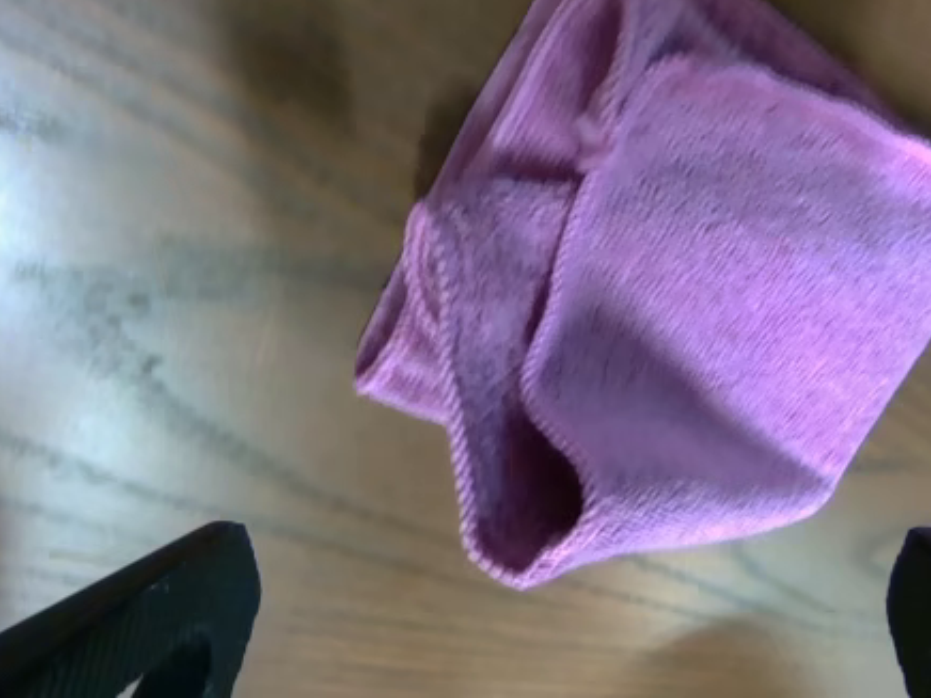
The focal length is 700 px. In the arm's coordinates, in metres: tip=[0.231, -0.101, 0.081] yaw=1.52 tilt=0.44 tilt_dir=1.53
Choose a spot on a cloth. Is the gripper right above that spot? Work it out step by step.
Cloth: at (697, 246)
Going straight down, the gripper lands at: (445, 370)
Offset right in the image ~ 0.065 m
Offset up in the image ~ 0.014 m
Image right, in the arm's axes = (cos(yaw), sin(yaw)) = (cos(1.52), sin(1.52)) = (0.051, 0.999)
Image up, in the arm's axes = (-sin(yaw), cos(yaw)) = (-0.999, 0.051)
Move = offset right * image right + offset up * image up = 0.065 * (0.051, 0.999) + 0.014 * (-0.999, 0.051) = (-0.011, 0.066) m
Goal = tip + move = (0.231, -0.101) + (-0.011, 0.066) = (0.220, -0.035) m
Distance to move = sqrt((-0.011)**2 + 0.066**2) = 0.067 m
Lined up (within 0.02 m)? 0.067 >= 0.02, so no
